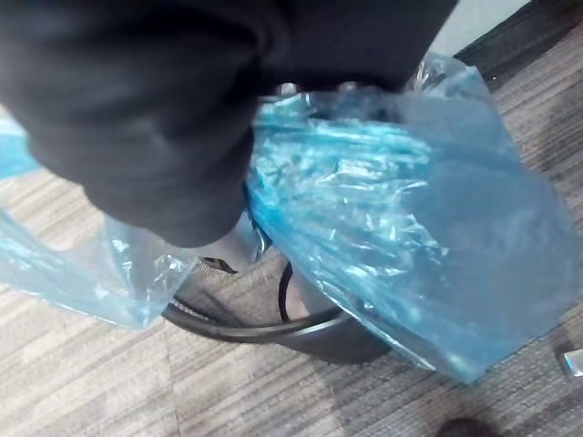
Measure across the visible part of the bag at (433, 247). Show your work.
Physical span ~ 9.4 cm
Edges: (332, 93), (505, 357)
Apparent span = sqrt((505 - 332)**2 + (357 - 93)**2) = 316 px
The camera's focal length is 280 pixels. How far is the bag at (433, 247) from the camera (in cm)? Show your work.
Depth = focal length * physical span / apparent span = 280 * 9.4 / 316 = 8.3 cm
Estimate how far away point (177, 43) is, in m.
0.04
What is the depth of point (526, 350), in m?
0.29
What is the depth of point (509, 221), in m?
0.08
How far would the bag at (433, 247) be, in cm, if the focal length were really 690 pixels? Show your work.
Depth = focal length * physical span / apparent span = 690 * 9.4 / 316 = 20.5 cm
